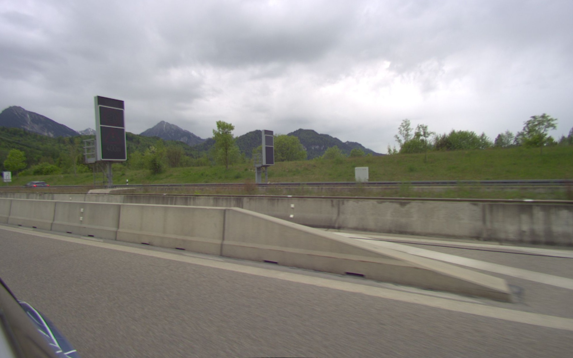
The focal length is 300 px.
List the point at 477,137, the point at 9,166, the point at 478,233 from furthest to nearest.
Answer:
the point at 9,166, the point at 477,137, the point at 478,233

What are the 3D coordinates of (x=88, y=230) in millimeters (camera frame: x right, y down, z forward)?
(-5236, 1378, 8057)

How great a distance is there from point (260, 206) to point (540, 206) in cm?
716

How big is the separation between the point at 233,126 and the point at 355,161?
17.0 metres

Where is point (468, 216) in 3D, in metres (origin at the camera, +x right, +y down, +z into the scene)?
(4.37, 0.88, 6.96)

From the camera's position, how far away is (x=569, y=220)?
6064 mm

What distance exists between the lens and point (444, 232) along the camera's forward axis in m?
7.07

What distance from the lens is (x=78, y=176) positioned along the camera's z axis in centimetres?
5820

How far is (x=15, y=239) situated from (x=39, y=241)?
108cm

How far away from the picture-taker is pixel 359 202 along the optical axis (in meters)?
8.28

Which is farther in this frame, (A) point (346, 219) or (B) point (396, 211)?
(A) point (346, 219)

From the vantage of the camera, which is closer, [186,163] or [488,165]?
[488,165]

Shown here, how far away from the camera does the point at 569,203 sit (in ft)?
20.7

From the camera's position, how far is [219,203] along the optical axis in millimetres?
10855

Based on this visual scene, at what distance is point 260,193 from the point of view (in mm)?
11292

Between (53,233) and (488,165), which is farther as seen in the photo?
(488,165)

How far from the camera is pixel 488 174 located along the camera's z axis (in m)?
24.3

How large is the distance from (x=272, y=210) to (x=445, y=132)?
131 feet

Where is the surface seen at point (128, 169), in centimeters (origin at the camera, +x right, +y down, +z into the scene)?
(-2909, -164, 5651)

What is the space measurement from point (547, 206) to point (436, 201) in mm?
2085

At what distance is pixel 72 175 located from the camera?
203 ft

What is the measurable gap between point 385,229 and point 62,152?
83.2 meters

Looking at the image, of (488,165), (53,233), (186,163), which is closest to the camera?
(53,233)
